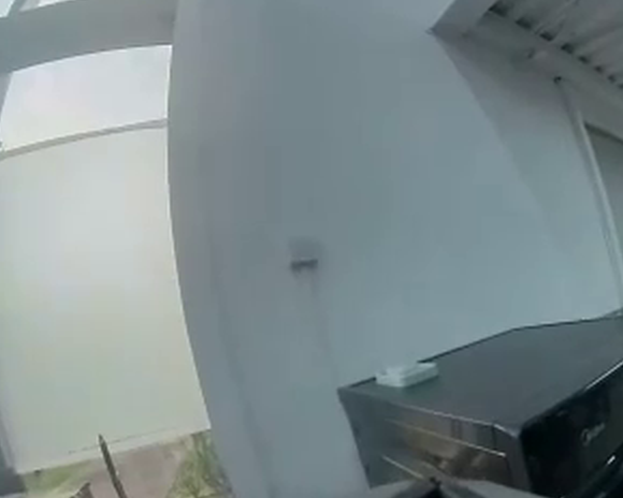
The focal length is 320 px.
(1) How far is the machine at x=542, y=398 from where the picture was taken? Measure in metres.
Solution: 0.26
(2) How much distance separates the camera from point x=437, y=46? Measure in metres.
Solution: 1.57
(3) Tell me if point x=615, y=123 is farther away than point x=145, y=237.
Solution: yes
